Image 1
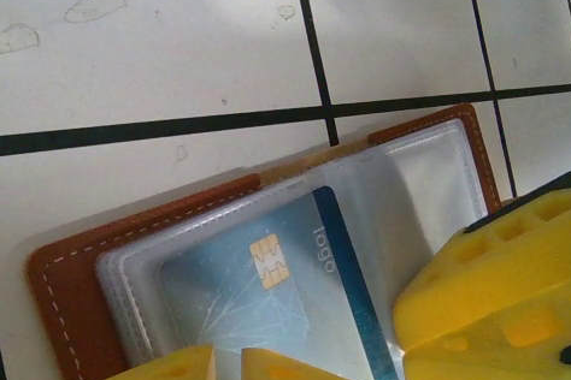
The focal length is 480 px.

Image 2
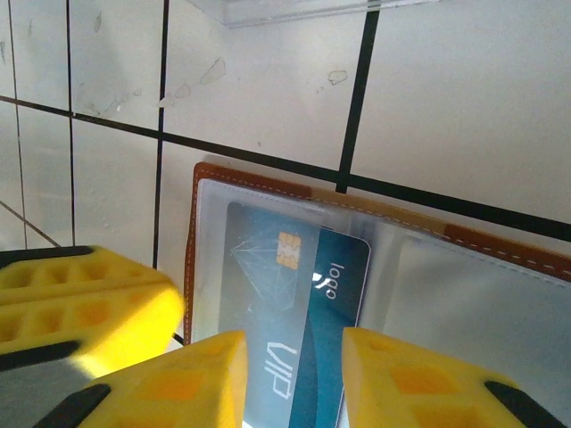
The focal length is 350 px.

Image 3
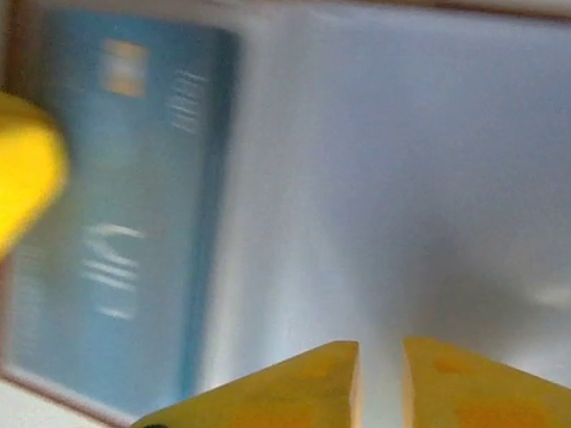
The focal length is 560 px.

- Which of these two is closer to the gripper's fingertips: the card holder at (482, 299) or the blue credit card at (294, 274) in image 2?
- the blue credit card
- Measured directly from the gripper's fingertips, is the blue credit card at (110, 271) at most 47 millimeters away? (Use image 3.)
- no
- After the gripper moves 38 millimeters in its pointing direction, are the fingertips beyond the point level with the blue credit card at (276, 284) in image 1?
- yes
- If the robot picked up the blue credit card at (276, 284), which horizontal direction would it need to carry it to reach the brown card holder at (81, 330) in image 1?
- left
